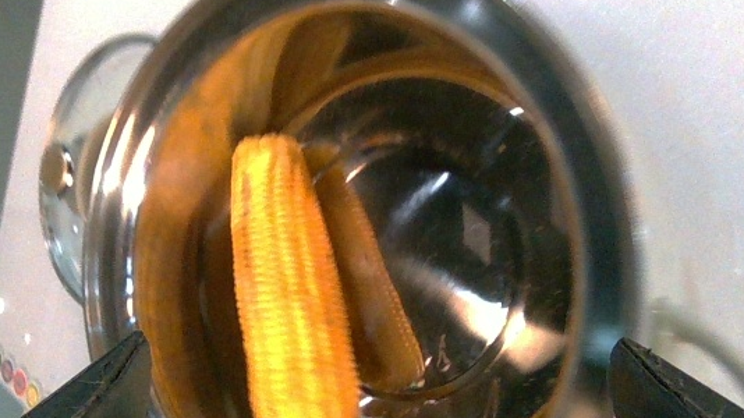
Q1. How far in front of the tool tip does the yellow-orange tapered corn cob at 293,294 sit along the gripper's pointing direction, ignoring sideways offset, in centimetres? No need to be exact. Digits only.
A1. 12

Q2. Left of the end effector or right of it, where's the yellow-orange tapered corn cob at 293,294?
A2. left

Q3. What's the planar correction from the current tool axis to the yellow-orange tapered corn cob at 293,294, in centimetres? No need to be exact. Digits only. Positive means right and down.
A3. [-3, 7]

